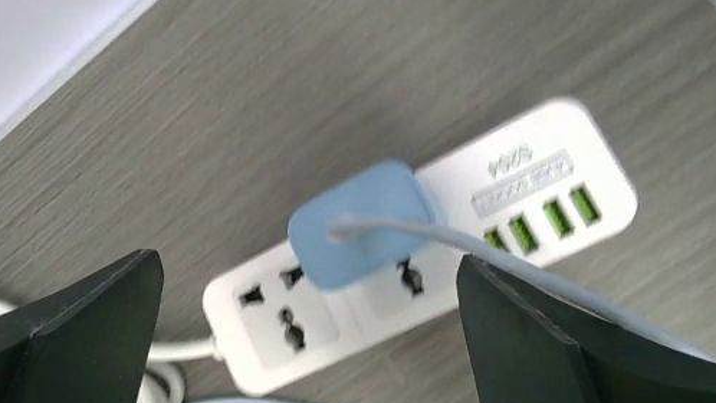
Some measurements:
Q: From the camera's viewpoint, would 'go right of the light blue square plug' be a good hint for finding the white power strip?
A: yes
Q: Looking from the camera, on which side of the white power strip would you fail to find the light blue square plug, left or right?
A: right
